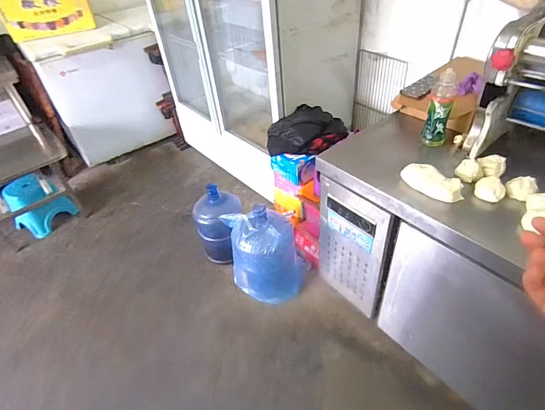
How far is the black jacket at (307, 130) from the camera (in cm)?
155.6
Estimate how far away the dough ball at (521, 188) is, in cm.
85.5
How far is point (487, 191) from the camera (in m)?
0.84
